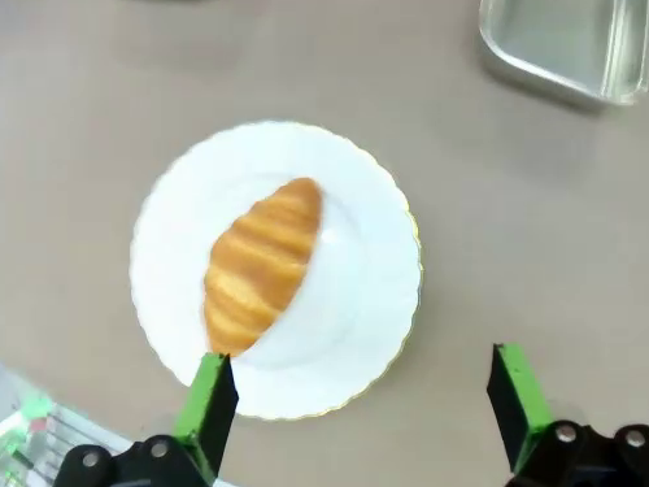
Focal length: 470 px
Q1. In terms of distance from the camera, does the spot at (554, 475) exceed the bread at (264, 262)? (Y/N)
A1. N

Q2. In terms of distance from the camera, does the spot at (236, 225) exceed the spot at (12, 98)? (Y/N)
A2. N

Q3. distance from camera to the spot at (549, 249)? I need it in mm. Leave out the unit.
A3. 325

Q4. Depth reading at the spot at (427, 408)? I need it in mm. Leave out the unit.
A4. 343

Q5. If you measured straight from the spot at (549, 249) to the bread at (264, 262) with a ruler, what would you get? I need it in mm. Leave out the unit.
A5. 210

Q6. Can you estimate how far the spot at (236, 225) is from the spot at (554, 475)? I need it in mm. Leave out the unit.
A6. 274

